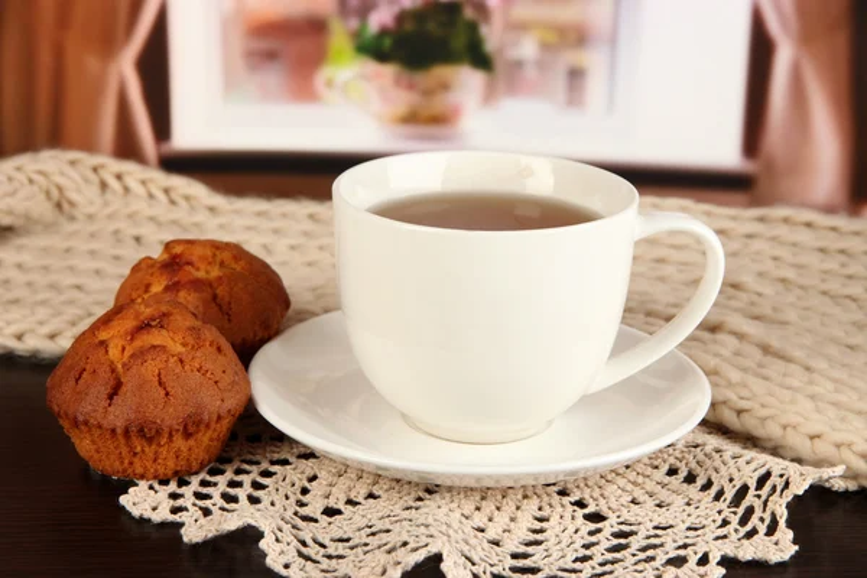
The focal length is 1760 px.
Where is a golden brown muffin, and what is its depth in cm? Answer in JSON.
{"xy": [149, 392], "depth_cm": 52.5}
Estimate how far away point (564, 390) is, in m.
0.54
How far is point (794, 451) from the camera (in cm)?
55.9
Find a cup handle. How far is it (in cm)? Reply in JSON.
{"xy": [685, 314], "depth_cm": 55.8}
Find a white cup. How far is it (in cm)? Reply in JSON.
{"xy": [496, 294], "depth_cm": 51.6}
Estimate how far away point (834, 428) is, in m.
0.56
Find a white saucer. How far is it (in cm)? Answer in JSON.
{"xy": [389, 447], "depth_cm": 54.2}
